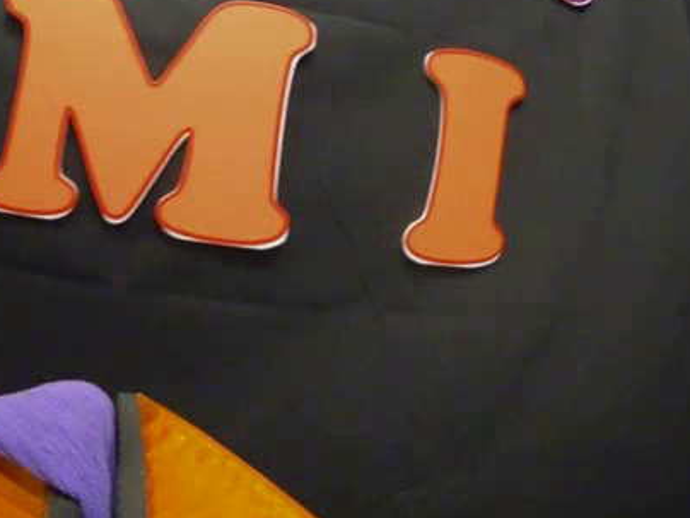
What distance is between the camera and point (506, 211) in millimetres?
757

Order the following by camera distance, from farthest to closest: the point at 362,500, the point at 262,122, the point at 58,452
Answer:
the point at 362,500
the point at 262,122
the point at 58,452

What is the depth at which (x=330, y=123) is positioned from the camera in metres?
0.645

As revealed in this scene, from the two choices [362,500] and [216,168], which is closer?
[216,168]

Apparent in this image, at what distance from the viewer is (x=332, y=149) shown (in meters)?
0.650

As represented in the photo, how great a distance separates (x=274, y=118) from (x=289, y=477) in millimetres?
525

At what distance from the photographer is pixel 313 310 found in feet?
2.196

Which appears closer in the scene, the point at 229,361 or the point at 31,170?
the point at 31,170

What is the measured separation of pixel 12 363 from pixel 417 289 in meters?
0.517

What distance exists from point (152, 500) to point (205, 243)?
21.26 inches

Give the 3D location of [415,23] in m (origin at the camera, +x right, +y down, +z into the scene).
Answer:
(0.120, -0.337, 0.677)

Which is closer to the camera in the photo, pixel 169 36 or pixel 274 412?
pixel 169 36

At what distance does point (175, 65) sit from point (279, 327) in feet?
1.220

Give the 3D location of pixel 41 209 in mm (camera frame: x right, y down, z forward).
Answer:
(-338, -59, 544)

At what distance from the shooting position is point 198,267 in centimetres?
61.5

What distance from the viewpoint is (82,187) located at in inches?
22.01

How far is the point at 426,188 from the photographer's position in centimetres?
70.3

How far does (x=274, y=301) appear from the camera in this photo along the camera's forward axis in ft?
2.136

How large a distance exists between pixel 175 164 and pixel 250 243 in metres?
0.135

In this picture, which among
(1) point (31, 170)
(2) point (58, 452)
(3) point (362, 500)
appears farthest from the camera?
(3) point (362, 500)

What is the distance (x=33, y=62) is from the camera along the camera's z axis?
51.2 cm

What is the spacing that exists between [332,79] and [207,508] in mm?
621

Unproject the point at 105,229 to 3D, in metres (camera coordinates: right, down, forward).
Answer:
(-0.269, -0.034, 0.574)
